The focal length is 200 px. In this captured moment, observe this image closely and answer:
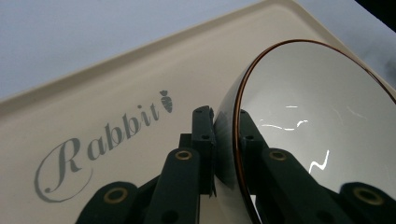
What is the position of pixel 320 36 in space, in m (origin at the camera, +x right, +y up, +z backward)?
(0.169, 0.106, -0.280)

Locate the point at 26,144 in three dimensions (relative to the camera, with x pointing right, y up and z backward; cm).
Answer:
(-10.2, -1.9, -11.9)

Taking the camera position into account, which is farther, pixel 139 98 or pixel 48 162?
pixel 139 98

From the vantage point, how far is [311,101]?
0.117 m

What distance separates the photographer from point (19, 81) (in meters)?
0.136

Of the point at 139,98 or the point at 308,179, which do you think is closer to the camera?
the point at 308,179

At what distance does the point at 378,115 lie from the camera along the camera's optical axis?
0.345 ft

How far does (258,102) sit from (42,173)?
0.437ft

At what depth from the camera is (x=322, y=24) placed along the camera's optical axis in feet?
0.913

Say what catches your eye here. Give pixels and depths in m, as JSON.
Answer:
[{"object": "bowl", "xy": [317, 135], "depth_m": 0.122}]

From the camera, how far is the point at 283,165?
0.057m

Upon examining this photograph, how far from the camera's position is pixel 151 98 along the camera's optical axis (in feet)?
0.520

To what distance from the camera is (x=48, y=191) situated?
0.112 metres

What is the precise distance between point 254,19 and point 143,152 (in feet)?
0.692

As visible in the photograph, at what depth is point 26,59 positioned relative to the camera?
0.144 meters

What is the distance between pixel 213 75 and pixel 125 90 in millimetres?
80

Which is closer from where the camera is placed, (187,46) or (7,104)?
(7,104)

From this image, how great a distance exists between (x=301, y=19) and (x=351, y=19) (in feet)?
0.436
